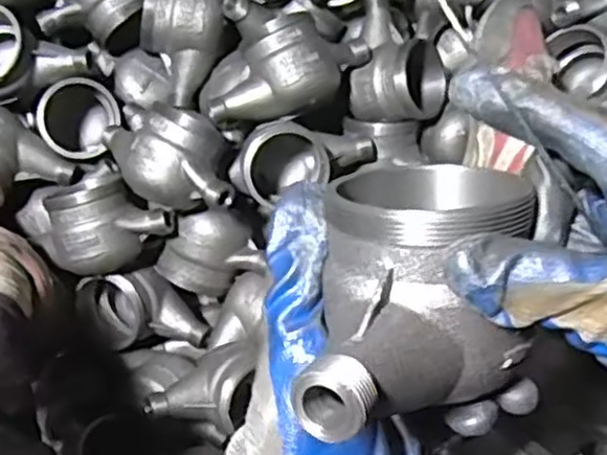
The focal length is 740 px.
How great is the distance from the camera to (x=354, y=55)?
722 millimetres

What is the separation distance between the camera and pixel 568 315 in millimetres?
240

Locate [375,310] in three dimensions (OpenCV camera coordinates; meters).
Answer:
(0.024, 0.028, 0.252)

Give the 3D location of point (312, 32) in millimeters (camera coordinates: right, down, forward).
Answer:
(8, -184, 711)

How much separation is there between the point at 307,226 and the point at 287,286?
0.025m

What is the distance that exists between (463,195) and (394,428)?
0.104 meters

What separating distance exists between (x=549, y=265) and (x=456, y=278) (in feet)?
0.097

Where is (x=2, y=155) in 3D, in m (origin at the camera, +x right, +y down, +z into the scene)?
(-0.278, -0.067, 0.679)

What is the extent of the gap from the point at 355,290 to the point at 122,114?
0.528m

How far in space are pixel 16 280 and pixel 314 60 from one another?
32.6 cm

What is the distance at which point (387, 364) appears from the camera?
0.788 ft

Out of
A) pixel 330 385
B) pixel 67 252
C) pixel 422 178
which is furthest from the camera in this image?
pixel 67 252

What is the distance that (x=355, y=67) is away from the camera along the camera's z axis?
73.4 cm

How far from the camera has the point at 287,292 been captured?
0.960ft

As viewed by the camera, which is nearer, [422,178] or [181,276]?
[422,178]

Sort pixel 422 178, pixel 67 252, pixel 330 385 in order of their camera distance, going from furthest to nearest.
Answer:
1. pixel 67 252
2. pixel 422 178
3. pixel 330 385

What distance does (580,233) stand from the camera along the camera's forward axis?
287mm

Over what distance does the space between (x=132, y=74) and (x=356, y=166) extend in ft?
0.826

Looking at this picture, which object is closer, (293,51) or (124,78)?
(293,51)

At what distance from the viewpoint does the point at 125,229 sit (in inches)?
26.29

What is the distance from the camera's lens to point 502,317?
250mm

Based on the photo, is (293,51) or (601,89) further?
(601,89)

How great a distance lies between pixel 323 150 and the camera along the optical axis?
70.3 centimetres
